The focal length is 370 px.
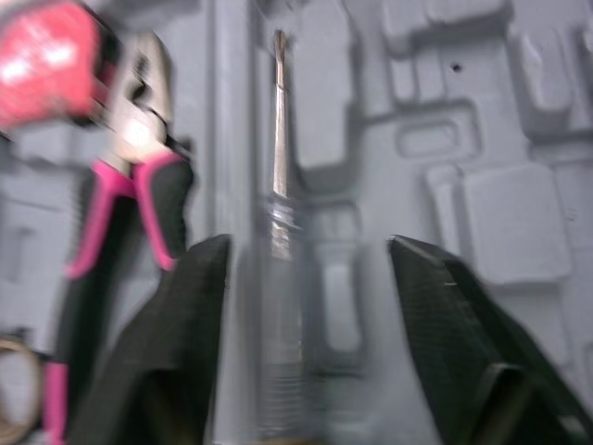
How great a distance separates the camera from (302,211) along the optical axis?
0.12 meters

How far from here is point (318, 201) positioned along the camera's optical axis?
0.12 m

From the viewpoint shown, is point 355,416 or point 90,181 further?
point 90,181

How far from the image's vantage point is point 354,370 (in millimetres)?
108

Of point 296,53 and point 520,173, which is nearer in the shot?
point 520,173

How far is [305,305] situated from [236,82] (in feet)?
0.26

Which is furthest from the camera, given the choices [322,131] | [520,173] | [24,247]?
[24,247]

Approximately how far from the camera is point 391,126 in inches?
4.65

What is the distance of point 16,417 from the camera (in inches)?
5.89

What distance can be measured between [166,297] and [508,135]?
0.334ft

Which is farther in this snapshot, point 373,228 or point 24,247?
point 24,247

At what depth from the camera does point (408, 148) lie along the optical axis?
0.12 metres

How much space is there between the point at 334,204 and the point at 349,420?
6.6 cm

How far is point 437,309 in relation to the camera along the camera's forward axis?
0.250ft

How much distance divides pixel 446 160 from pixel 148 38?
0.12 m

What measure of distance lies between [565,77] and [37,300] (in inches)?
8.50

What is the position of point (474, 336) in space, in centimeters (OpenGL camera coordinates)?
(3.1, -2.0, -6.3)

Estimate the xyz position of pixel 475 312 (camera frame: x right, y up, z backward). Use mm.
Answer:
(33, -17, -66)

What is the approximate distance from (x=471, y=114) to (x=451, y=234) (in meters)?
0.04

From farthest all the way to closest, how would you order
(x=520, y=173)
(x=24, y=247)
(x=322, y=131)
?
(x=24, y=247) → (x=322, y=131) → (x=520, y=173)

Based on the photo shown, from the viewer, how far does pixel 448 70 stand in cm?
11.6

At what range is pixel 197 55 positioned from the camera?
0.14 meters

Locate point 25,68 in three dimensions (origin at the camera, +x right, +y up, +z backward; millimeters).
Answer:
(-116, 65, -154)
